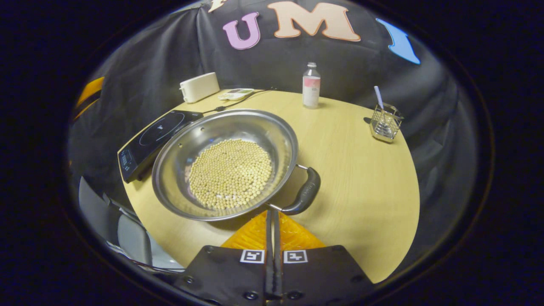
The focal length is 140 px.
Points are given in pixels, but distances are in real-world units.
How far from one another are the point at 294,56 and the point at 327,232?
0.687 metres

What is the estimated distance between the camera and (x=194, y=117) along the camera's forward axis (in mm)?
357

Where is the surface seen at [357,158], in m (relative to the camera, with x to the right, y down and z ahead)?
(0.193, 0.004, 0.269)

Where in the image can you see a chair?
(127, 232)

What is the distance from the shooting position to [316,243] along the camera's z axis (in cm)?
8.0

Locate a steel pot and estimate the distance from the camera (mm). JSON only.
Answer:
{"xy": [178, 170], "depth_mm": 234}

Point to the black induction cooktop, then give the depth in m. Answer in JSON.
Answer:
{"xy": [157, 129], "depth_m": 0.329}

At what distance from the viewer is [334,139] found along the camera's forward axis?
32.0cm

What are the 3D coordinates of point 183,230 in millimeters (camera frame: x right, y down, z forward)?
(-159, 150, 169)

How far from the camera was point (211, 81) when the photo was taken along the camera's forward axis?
597mm

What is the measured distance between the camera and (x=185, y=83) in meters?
0.476

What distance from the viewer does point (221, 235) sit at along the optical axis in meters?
0.171

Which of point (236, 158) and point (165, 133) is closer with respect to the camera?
point (236, 158)

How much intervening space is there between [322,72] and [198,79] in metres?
0.609

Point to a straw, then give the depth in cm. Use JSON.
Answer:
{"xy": [378, 97], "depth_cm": 27.9}

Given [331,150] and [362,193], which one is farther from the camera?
[331,150]

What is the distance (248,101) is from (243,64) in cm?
31.1

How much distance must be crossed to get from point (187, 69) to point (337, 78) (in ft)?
2.781

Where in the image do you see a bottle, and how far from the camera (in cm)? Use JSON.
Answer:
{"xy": [310, 85], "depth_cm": 37.8}

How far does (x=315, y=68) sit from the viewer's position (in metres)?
0.343

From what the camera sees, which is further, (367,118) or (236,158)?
(367,118)

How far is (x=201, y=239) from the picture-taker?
0.162m
